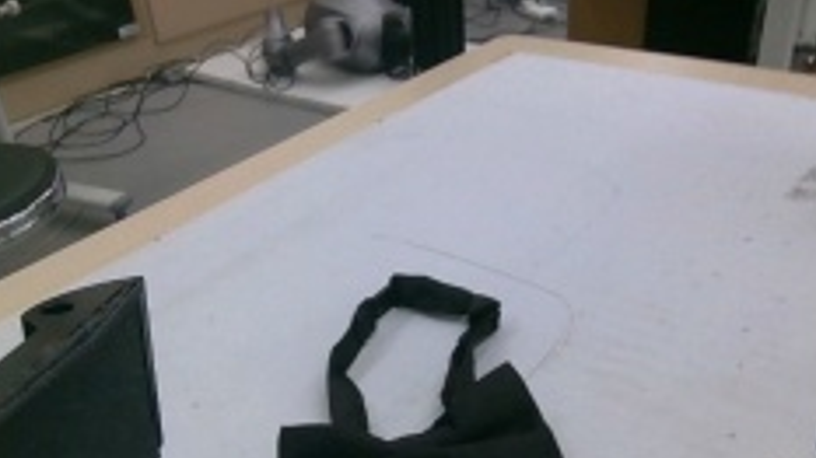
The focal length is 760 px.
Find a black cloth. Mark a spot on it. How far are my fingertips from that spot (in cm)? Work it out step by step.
Where the fingertips would meet: at (478, 325), depth ≈ 11.4 cm
Black cloth: at (488, 442), depth ≈ 27.5 cm
Ahead = object depth - fingertip depth = 27.5 - 11.4 = 16.1 cm
Right of the fingertips ≈ 1.7 cm
Down from the fingertips ≈ 5.3 cm
Distance = sqrt(ahead^2 + right^2 + down^2) = sqrt(16.1^2 + 1.7^2 + 5.3^2) = 17.0 cm
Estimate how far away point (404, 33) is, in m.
2.46
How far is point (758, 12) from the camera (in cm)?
195.5
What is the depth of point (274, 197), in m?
0.48
